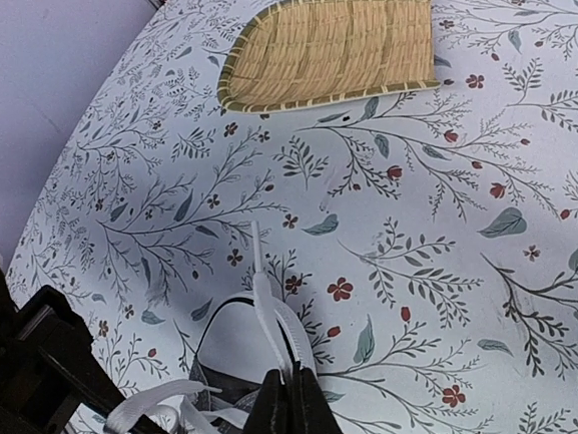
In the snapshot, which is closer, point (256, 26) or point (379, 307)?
point (379, 307)

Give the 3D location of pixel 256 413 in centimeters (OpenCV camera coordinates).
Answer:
(-0.7, 4.5, 7.0)

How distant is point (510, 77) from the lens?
225 millimetres

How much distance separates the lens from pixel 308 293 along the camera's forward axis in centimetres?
23.8

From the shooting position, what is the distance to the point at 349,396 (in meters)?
0.198

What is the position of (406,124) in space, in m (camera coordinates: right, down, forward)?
(0.093, -0.072, 0.253)

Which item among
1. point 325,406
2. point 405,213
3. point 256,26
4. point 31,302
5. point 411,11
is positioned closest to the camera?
point 325,406

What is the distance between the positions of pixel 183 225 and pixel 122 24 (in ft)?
1.866

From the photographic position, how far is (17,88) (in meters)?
0.464

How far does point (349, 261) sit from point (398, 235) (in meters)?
0.038

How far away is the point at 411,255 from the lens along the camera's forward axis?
21.6 cm

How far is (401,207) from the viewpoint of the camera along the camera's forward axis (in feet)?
0.760

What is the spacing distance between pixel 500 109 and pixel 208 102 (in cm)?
29.9

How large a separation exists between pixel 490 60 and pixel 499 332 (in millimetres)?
219

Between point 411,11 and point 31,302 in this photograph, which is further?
point 411,11

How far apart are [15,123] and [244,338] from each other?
2.026 feet

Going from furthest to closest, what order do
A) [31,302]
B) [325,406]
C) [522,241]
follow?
[522,241]
[31,302]
[325,406]

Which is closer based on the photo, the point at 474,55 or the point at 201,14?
the point at 474,55

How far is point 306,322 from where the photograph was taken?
0.757 feet

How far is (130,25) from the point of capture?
2.004ft

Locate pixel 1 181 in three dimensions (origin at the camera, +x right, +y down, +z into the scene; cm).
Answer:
(-55.1, -6.2, 49.1)

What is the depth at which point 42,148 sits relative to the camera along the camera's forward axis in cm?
54.7
